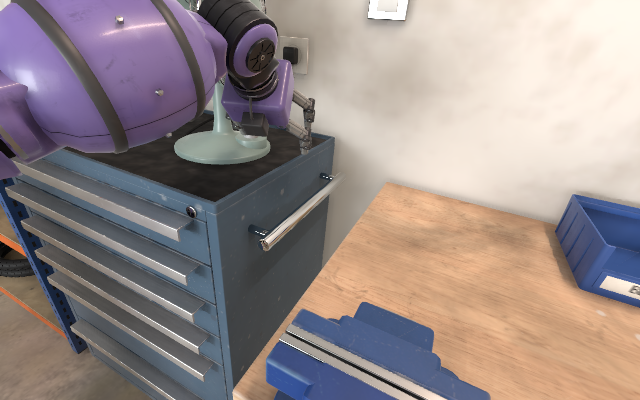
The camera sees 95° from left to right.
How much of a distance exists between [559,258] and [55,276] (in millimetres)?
1232

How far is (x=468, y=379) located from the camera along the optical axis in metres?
0.330

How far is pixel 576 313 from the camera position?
43.1cm

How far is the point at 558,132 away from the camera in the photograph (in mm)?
599

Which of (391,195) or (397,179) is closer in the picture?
(391,195)

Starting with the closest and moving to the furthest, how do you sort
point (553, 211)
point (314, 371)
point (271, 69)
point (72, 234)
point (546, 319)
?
point (314, 371)
point (271, 69)
point (546, 319)
point (553, 211)
point (72, 234)

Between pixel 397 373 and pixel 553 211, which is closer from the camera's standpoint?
pixel 397 373

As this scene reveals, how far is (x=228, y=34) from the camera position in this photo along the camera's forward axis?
292 millimetres

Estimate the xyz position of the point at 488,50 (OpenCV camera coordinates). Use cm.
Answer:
(33.9, -30.1, 59.6)

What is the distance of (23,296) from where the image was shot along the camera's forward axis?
51.68 inches

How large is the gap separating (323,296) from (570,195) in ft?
1.934

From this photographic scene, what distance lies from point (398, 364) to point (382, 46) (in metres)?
0.668

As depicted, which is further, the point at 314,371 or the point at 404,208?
the point at 404,208

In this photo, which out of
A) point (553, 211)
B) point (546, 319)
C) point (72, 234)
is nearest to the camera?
point (546, 319)

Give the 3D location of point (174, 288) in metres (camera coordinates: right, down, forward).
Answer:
(-0.291, 0.177, 0.592)

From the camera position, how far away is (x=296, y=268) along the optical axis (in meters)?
0.817

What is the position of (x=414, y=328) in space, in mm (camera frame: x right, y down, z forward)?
(95, 130, 298)

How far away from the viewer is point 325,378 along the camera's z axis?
0.634ft

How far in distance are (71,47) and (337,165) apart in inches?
27.23

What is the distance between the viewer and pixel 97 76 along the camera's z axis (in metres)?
0.202

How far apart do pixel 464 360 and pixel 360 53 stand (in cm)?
64.8

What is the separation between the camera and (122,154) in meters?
0.613

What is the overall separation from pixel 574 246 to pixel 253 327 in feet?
2.149
